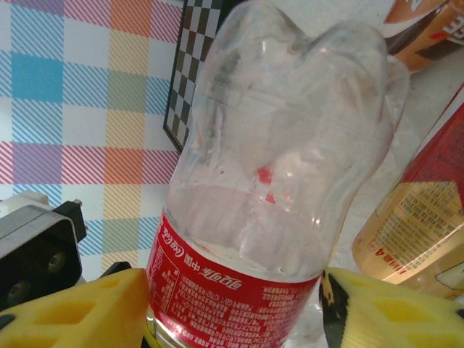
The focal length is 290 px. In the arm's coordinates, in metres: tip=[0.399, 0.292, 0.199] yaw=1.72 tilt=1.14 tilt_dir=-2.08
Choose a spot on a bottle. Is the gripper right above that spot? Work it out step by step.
Bottle: at (254, 271)
Going straight down, the gripper lands at: (423, 252)
Offset right in the image ≈ 0.017 m, ignoring height (the point only appears left of the landing spot because of the viewpoint)
Offset up in the image ≈ 0.007 m, ignoring height (the point only appears below the landing spot because of the viewpoint)
Image right, in the arm's axes = (cos(yaw), sin(yaw)) = (cos(1.72), sin(1.72)) = (-0.149, 0.989)
Image up, in the arm's axes = (-sin(yaw), cos(yaw)) = (-0.989, -0.149)
Move = offset right × image right + offset up × image up = 0.017 × (-0.149, 0.989) + 0.007 × (-0.989, -0.149) = (-0.009, 0.016) m
New position = tip + move = (0.399, 0.292) + (-0.009, 0.016) = (0.390, 0.308) m
Length of the move = √((-0.009)² + 0.016²) = 0.018 m
Lined up (within 0.02 m)? 0.018 < 0.02, so yes
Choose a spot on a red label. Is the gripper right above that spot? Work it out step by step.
Red label: at (214, 306)
Going straight down, the gripper lands at: (423, 252)
Offset right in the image ≈ 0.008 m, ignoring height (the point only appears left of the landing spot because of the viewpoint)
Offset up in the image ≈ -0.003 m
Image right, in the arm's axes = (cos(yaw), sin(yaw)) = (cos(1.72), sin(1.72)) = (-0.149, 0.989)
Image up, in the arm's axes = (-sin(yaw), cos(yaw)) = (-0.989, -0.149)
Move = offset right × image right + offset up × image up = 0.008 × (-0.149, 0.989) + (-0.003) × (-0.989, -0.149) = (0.002, 0.008) m
New position = tip + move = (0.399, 0.292) + (0.002, 0.008) = (0.401, 0.300) m
Length of the move = √(0.002² + 0.008²) = 0.008 m
Lined up (within 0.02 m)? 0.008 < 0.02, so yes
